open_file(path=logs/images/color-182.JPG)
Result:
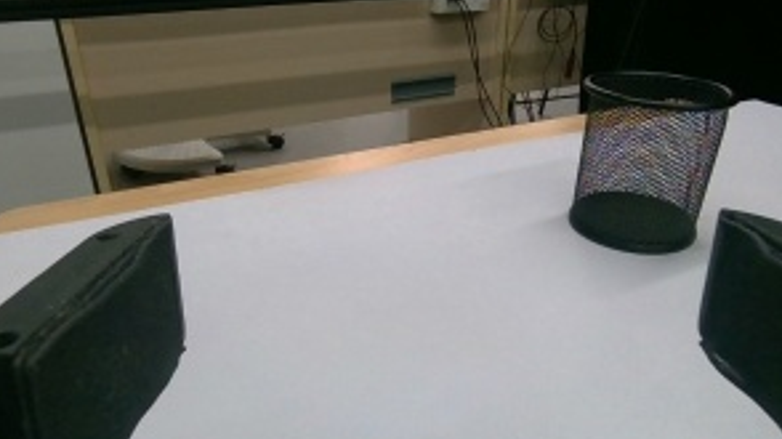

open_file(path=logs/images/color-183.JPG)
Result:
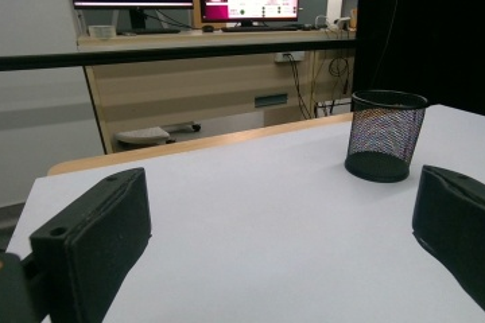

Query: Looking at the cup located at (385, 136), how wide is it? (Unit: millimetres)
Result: 76 mm
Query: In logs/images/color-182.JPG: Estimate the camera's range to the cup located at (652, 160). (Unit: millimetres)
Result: 343 mm
